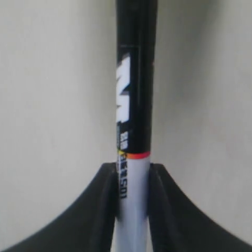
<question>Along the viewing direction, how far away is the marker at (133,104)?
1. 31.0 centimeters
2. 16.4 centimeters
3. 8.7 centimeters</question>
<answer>3</answer>
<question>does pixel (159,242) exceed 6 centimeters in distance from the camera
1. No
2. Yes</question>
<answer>2</answer>
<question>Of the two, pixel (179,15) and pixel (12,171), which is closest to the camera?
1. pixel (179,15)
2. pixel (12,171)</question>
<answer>1</answer>
